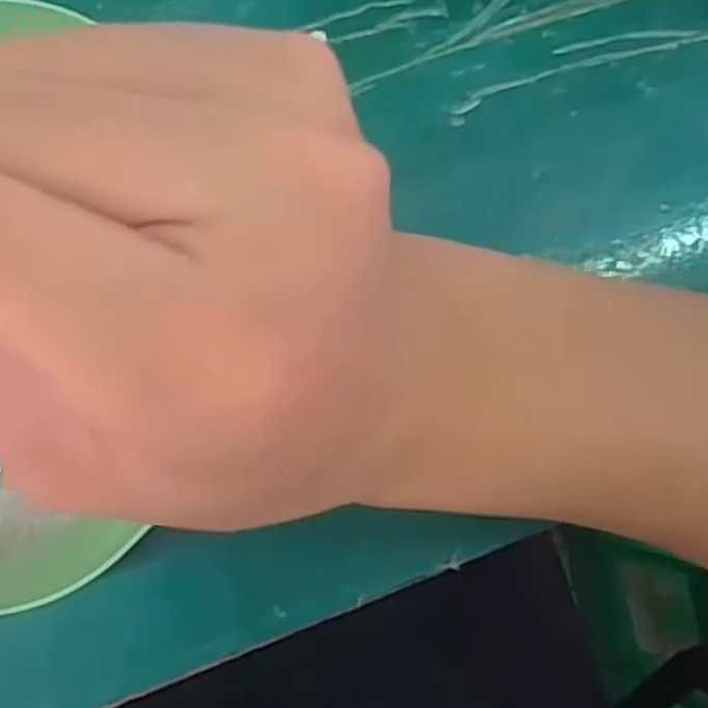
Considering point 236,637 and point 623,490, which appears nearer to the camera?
point 623,490

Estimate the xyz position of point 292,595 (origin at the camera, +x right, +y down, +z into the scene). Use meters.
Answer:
(-0.017, 0.064, 0.230)

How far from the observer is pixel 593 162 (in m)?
0.260

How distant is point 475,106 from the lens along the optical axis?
25.8 cm

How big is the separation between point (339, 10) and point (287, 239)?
0.589 ft

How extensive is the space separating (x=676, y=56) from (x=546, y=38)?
0.138 ft

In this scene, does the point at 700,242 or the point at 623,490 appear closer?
the point at 623,490

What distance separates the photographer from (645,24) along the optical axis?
10.61 inches

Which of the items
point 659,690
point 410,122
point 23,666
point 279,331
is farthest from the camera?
point 659,690

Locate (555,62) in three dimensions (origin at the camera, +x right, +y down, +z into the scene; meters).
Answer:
(0.064, -0.093, 0.263)

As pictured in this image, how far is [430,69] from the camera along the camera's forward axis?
25.8cm

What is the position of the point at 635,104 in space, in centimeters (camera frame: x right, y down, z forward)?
(8.8, -7.9, 26.5)

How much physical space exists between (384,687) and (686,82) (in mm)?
312

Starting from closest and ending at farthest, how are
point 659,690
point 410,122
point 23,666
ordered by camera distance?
point 23,666
point 410,122
point 659,690

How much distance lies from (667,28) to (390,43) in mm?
90

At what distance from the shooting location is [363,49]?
25.4 centimetres

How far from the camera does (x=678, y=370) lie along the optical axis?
0.186 metres

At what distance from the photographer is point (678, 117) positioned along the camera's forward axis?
0.268m

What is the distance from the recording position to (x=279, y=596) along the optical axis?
0.229 m

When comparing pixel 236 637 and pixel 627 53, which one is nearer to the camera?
pixel 236 637

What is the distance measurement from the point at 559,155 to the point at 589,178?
0.011m

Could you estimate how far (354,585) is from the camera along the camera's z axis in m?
0.233

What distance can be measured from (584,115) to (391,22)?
6.7 cm
